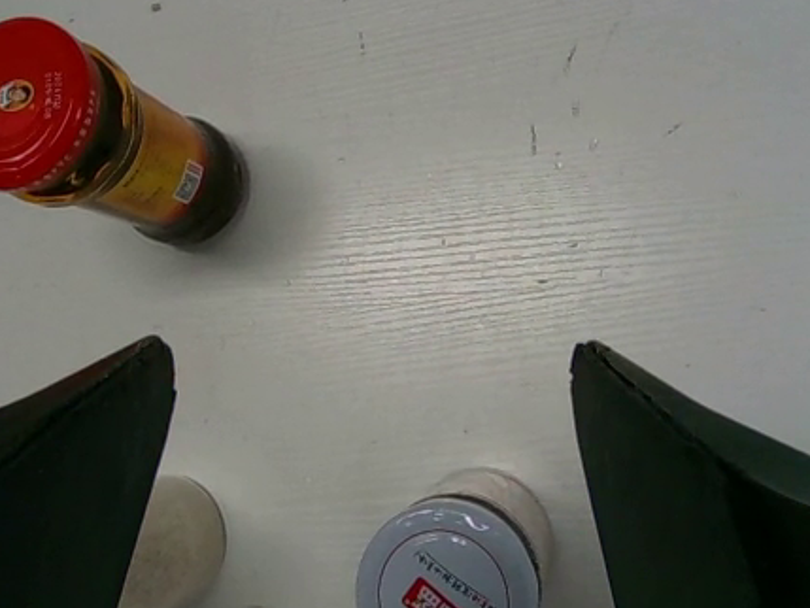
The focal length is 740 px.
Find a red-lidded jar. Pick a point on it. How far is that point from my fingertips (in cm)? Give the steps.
Where the fingertips would meet: pixel (371, 356), depth ≈ 14.9 cm
Red-lidded jar: pixel (38, 116), depth ≈ 26.2 cm
Forward = object depth − fingertip depth = 26.2 − 14.9 = 11.3 cm
Right of the fingertips ≈ -12.4 cm
Down from the fingertips ≈ -7.3 cm
Distance = √(forward² + right² + down²) = √(11.3² + (-12.4)² + (-7.3)²) = 18.3 cm
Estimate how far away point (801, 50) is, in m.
0.33
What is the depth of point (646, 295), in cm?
33.3
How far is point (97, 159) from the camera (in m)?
0.28
